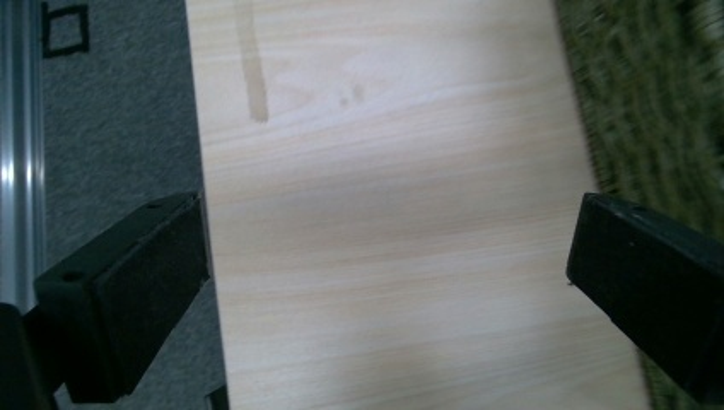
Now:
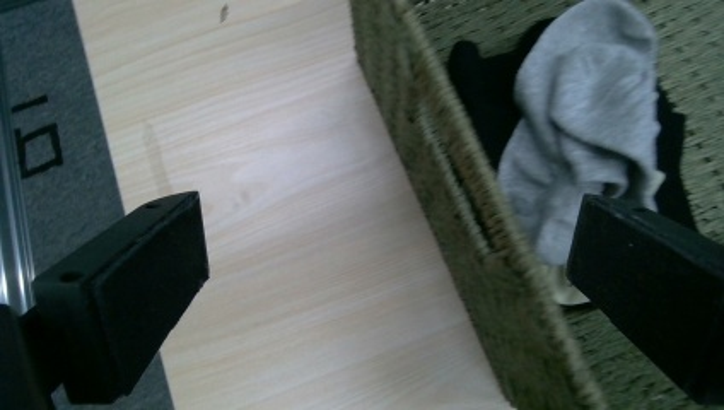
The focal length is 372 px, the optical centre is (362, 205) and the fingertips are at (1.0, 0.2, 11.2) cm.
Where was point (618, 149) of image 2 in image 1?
out of view
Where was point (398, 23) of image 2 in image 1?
out of view
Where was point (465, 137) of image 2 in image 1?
out of view
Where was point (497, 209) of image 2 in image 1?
out of view
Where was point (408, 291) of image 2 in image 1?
[553, 259]
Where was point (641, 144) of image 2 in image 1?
out of view
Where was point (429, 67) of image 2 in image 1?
out of view
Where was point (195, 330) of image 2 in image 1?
[264, 252]
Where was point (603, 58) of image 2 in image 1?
out of view
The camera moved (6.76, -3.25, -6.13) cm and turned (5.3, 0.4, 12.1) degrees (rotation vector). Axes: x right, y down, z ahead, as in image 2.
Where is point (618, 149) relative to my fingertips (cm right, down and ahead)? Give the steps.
Match in image 1: out of view, so can't triangulate
Estimated depth: about 17.4 cm
Right of the camera = (x - centre x) * depth / focal length = (618 - 362) * 17.4 / 372 = 12.0 cm
Down from the camera = (y - centre y) * depth / focal length = (149 - 205) * 17.4 / 372 = -2.6 cm
Offset = (right, down, depth) - fingertips = (12.0, -2.6, 17.4) - (1.0, 0.2, 11.2) = (11.0, -2.8, 6.2) cm
Between the fingers? no
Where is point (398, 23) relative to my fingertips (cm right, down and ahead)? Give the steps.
Match in image 1: out of view, so can't triangulate
Estimated depth: about 15.4 cm
Right of the camera = (x - centre x) * depth / focal length = (398 - 362) * 15.4 / 372 = 1.5 cm
Down from the camera = (y - centre y) * depth / focal length = (23 - 205) * 15.4 / 372 = -7.5 cm
Offset = (right, down, depth) - fingertips = (1.5, -7.5, 15.4) - (1.0, 0.2, 11.2) = (0.5, -7.7, 4.2) cm
Between the fingers? no
